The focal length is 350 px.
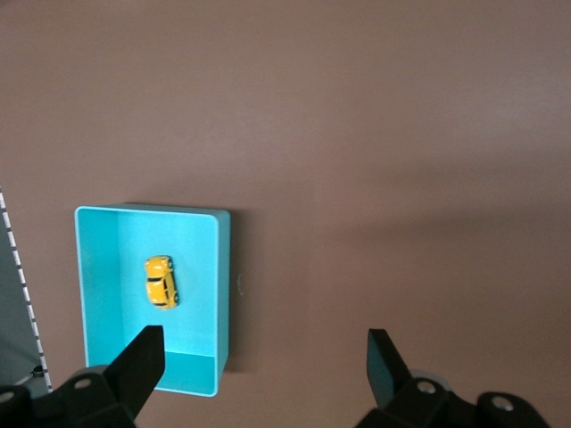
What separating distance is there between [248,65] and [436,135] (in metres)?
0.34

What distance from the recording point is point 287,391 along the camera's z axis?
0.69 m

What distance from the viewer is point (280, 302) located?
65.4 centimetres

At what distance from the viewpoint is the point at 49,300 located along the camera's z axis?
0.71 metres

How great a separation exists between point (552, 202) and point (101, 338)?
82.0 centimetres

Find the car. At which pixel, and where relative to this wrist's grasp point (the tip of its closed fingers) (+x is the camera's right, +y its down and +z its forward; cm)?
[161, 282], offset (-22.3, 5.7, 47.2)

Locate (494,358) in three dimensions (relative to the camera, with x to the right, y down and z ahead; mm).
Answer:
(377, 256, 626)

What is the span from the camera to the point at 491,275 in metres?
0.60

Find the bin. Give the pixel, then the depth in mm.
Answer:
(224,285), 609 mm

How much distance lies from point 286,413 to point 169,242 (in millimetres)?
415

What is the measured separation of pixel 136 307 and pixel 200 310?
134 millimetres

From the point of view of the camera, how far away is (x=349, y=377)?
0.67m

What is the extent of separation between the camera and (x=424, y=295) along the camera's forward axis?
2.035 feet

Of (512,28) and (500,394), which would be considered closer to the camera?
(500,394)

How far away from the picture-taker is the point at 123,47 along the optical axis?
0.60m

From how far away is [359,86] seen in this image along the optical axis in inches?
22.45

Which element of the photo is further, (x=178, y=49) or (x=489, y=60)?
(x=178, y=49)

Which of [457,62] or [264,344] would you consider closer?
[457,62]

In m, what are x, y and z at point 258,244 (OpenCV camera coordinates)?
(-0.055, 0.050, 0.638)
